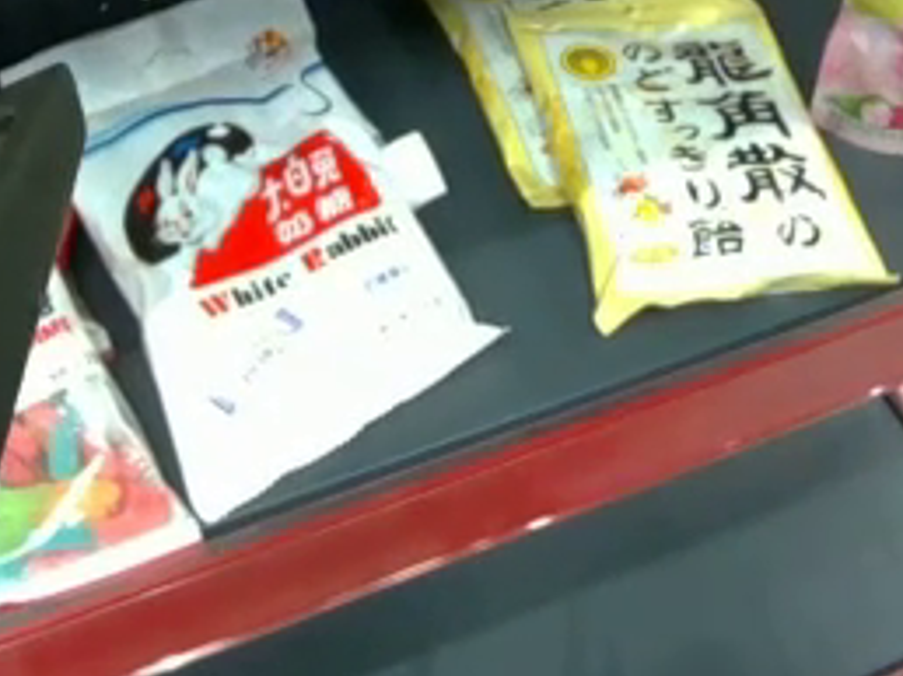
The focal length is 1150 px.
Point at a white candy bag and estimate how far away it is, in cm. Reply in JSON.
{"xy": [250, 225], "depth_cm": 47.2}
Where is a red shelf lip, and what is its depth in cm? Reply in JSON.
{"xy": [257, 579], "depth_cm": 43.6}
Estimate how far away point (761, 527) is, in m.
0.849
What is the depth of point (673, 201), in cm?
49.7
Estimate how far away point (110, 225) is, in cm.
46.7
